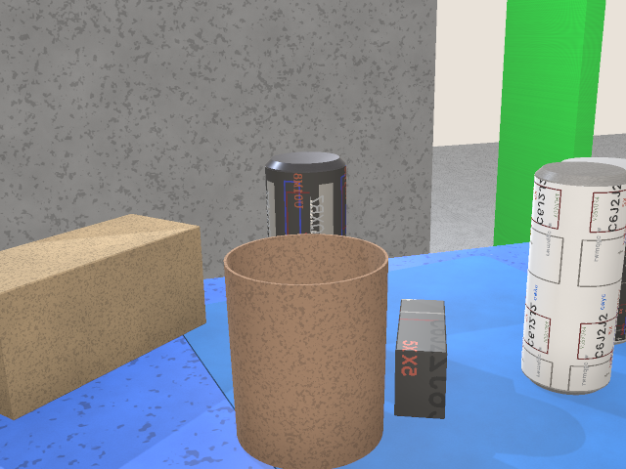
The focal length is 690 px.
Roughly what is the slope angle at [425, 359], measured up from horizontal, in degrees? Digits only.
90
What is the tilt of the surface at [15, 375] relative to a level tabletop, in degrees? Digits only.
90
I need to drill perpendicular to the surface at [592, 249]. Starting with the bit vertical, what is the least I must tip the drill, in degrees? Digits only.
90
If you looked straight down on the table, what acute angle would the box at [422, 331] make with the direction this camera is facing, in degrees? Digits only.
10
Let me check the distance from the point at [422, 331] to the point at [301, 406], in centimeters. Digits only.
10.2
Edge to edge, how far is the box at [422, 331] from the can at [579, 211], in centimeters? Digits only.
4.9
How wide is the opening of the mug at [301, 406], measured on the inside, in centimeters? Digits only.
8.3
